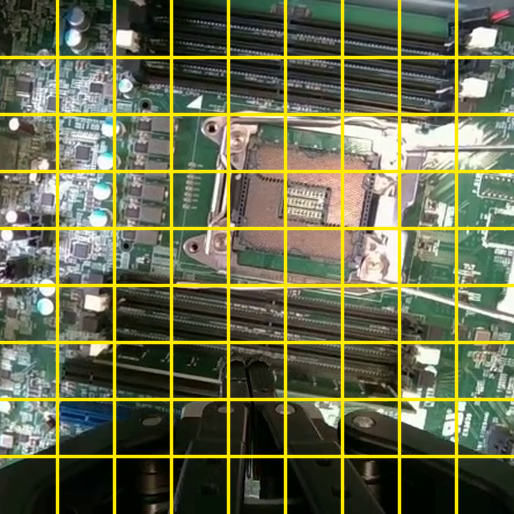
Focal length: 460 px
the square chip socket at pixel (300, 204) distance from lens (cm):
20.8
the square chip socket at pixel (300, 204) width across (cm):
5.9
